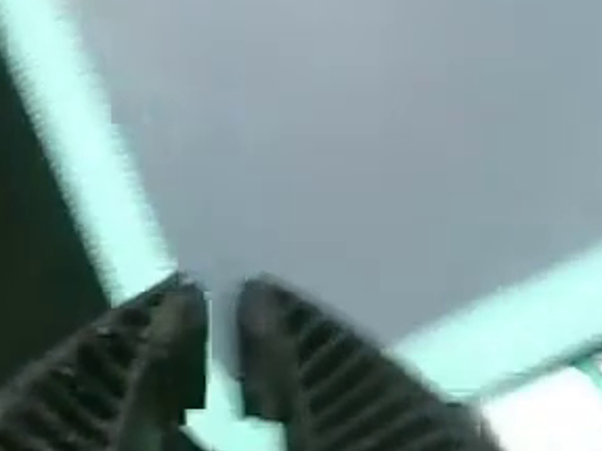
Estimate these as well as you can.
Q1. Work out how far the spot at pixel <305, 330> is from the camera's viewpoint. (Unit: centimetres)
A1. It's 12.0 centimetres away.

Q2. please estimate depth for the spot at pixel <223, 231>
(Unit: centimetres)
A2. About 18.9 centimetres.

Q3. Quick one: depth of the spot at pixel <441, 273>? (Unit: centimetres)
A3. I'd estimate 19.4 centimetres.

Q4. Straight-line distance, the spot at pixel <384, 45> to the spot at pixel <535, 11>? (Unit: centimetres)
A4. It comes to 3.6 centimetres.

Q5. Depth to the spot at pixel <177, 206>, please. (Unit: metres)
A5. Close to 0.189 metres.

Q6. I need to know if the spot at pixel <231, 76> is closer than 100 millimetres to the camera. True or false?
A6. false

